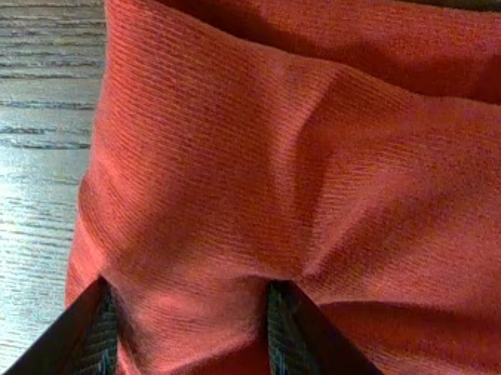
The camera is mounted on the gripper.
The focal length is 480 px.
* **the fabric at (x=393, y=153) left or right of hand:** Right
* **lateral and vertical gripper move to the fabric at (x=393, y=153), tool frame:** 0.037 metres to the right, 0.031 metres up
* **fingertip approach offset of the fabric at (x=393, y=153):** 0.006 metres
